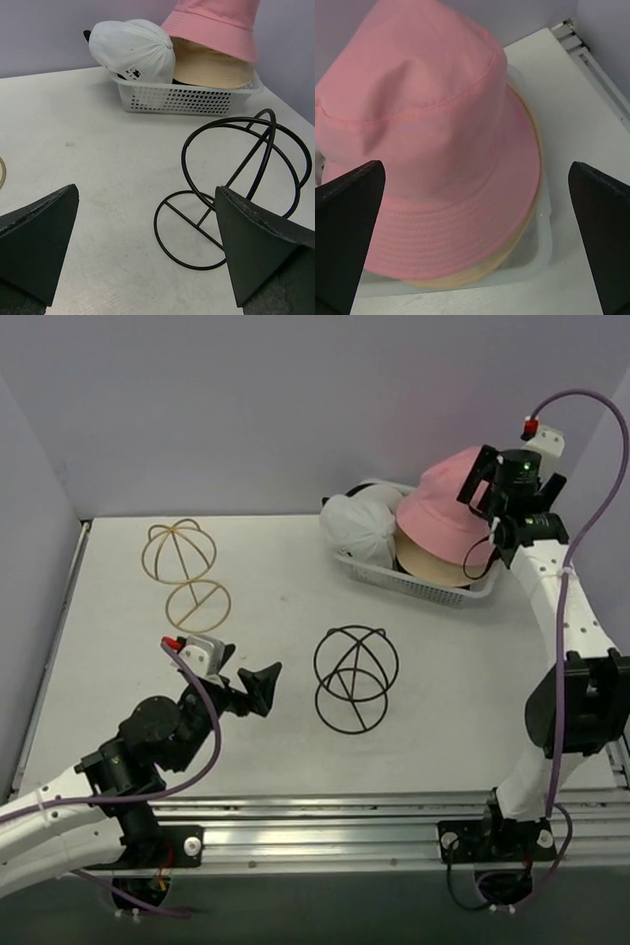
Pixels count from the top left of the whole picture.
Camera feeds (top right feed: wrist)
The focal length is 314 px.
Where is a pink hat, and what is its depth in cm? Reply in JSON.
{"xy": [422, 132], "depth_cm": 21.0}
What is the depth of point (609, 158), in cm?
45.4
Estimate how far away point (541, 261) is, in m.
0.319
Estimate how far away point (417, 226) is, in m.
0.254
